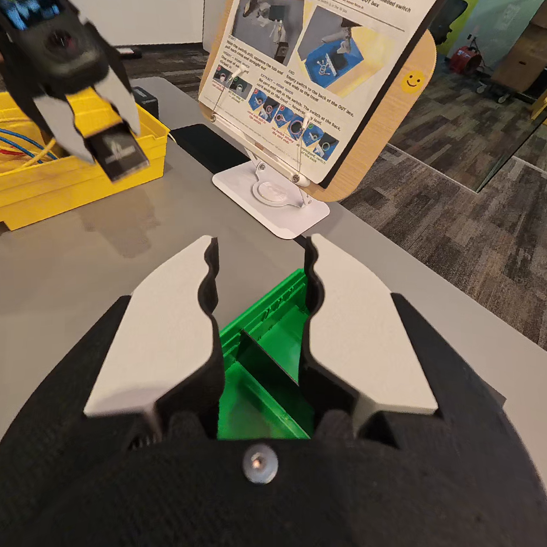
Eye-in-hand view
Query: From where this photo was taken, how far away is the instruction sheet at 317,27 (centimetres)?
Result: From the viewpoint of this photo, the instruction sheet at 317,27 is 38 centimetres away.
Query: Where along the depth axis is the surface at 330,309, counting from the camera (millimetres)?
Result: The camera sees the surface at 330,309 at a depth of 89 millimetres.
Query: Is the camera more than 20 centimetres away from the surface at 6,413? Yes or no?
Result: Yes.
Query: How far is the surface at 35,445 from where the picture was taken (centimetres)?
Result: The distance between the lens and the surface at 35,445 is 6 centimetres.
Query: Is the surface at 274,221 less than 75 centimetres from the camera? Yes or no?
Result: Yes.
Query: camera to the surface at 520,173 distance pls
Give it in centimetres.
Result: The camera is separated from the surface at 520,173 by 293 centimetres.
